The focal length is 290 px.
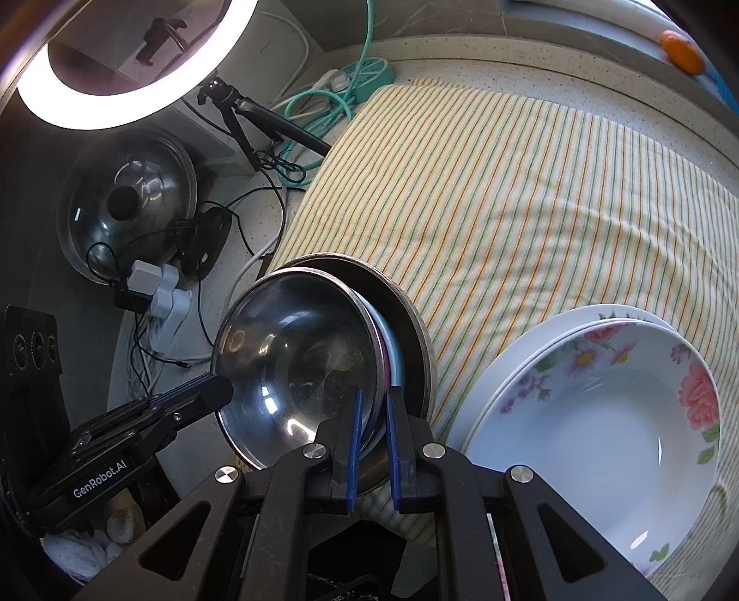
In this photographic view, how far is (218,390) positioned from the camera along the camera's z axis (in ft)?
0.477

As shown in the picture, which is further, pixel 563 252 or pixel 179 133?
pixel 179 133

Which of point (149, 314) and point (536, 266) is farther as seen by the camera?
point (149, 314)

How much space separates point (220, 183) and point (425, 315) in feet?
1.653

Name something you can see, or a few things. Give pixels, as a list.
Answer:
- ring light [116,107]
- pot lid [125,204]

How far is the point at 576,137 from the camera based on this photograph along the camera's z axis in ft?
0.569

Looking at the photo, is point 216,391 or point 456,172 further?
point 456,172

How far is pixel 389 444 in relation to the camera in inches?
3.38

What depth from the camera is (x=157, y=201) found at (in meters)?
0.393

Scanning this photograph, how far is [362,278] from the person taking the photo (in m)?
0.151

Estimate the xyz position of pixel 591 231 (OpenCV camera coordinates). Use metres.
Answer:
(0.163, -0.066, 0.156)

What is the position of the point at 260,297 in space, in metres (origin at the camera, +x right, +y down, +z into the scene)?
(-0.065, -0.014, 0.158)

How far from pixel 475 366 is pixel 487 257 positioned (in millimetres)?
80

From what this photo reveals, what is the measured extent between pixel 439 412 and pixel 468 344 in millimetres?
51

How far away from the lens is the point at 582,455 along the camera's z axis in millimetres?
126

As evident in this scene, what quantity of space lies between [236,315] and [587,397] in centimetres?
20.9

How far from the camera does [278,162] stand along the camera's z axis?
0.298m

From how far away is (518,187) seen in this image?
190 mm
